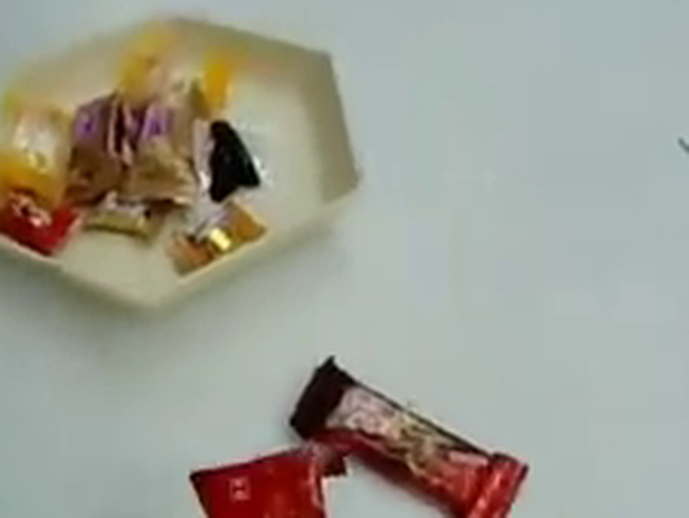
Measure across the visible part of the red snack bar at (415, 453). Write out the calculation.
Actual size ~ 9.4 cm
Endpoints: (305, 394), (510, 505)
Apparent size = sqrt((510 - 305)**2 + (505 - 394)**2) = 233 px
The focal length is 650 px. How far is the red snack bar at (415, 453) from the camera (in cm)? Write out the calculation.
Distance = focal length * actual size / apparent size = 650 * 9.4 / 233 = 26.2 cm
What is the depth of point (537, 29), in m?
0.46
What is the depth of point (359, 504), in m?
0.25
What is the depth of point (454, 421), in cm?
27.0
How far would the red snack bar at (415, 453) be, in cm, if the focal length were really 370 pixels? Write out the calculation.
Distance = focal length * actual size / apparent size = 370 * 9.4 / 233 = 14.9 cm
